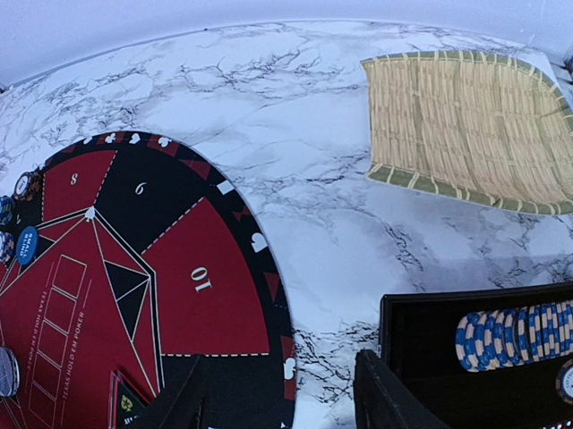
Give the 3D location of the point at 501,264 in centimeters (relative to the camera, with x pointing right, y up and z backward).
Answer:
(17.0, -4.0, -19.2)

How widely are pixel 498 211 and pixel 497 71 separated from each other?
0.141 m

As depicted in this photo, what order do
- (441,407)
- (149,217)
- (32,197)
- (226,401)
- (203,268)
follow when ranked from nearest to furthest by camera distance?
(441,407) → (226,401) → (203,268) → (149,217) → (32,197)

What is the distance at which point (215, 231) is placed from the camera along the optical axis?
24.6cm

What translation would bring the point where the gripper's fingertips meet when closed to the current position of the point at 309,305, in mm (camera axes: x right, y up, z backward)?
(20, -14, -119)

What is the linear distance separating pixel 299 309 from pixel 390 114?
0.167m

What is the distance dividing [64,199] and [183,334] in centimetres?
22.0

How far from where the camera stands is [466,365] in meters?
0.148

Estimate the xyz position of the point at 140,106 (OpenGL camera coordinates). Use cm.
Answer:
(-16.6, 12.6, -33.0)

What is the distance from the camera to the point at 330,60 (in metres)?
0.298

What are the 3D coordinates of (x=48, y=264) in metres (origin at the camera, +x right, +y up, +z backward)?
(-0.251, -0.058, -0.270)

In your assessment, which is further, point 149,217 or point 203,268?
point 149,217

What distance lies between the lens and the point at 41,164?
0.337 metres

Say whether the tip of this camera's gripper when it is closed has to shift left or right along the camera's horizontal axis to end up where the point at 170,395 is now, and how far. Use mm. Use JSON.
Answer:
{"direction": "left", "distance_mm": 29}

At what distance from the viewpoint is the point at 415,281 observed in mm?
203

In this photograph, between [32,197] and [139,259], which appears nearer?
[139,259]

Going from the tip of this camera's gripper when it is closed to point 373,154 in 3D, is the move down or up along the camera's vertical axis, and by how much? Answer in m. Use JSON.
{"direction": "up", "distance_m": 0.094}

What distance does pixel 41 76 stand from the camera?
461 mm

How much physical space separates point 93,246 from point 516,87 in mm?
444

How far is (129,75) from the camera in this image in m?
0.364

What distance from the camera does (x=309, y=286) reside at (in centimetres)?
21.7

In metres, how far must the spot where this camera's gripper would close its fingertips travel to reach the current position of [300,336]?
0.118

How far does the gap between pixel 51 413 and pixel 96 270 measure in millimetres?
166

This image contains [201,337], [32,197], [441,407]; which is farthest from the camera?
[32,197]

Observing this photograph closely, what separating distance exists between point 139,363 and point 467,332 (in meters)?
0.242

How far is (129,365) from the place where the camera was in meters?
0.215

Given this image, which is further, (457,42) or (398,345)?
(457,42)
